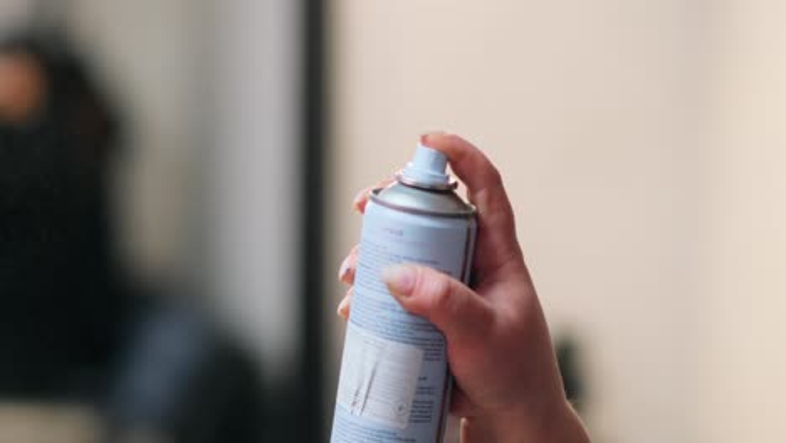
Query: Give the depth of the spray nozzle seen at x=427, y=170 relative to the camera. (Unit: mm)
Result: About 860 millimeters from the camera.
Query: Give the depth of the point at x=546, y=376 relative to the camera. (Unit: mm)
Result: About 911 millimeters from the camera.
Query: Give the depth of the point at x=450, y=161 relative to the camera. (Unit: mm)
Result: About 883 millimeters from the camera.
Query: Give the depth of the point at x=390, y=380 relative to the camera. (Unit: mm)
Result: About 855 millimeters from the camera.
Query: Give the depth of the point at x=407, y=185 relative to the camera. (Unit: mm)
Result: About 856 millimeters from the camera.
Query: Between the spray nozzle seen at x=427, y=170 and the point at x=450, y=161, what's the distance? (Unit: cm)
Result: Roughly 2.7 centimeters in a straight line.
